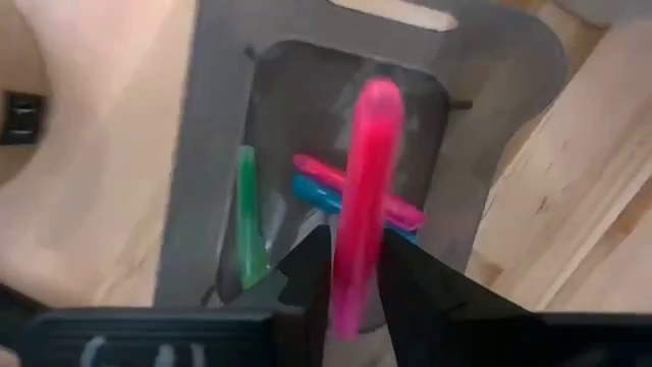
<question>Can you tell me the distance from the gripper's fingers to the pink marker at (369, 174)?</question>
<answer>3.5 cm</answer>
